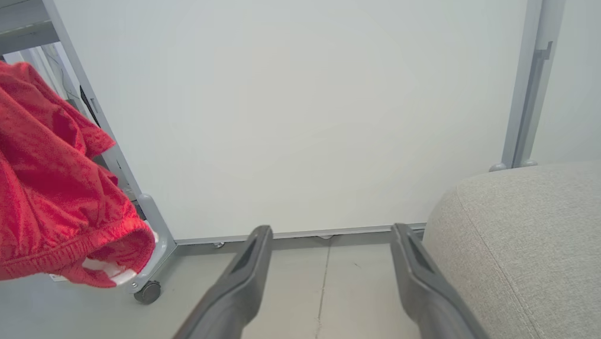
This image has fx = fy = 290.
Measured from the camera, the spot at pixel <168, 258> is 37.6 inches away.
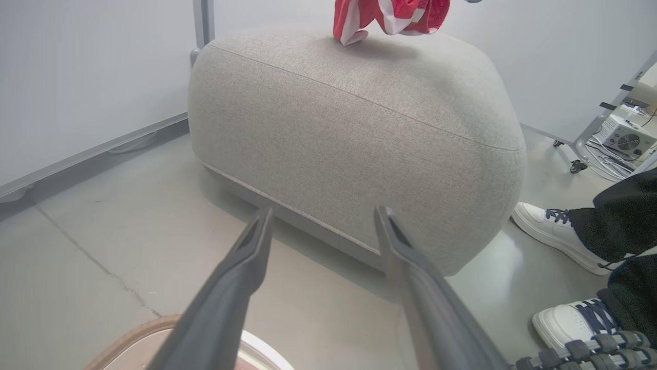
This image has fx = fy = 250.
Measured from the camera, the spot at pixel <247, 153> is 16.6 inches away.
